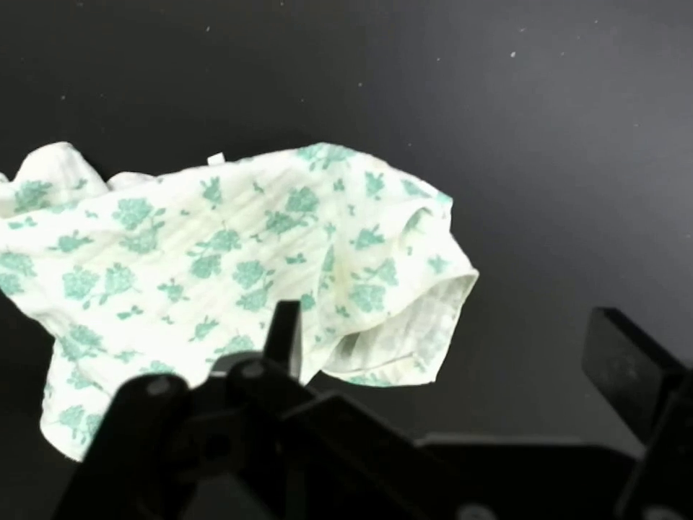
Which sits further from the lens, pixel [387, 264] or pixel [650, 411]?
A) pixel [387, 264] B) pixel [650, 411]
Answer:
A
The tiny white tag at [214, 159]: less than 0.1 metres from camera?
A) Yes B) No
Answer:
B
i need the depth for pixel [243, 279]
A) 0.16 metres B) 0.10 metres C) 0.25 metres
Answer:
C
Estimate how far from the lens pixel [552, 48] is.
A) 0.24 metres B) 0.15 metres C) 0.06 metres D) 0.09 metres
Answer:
A
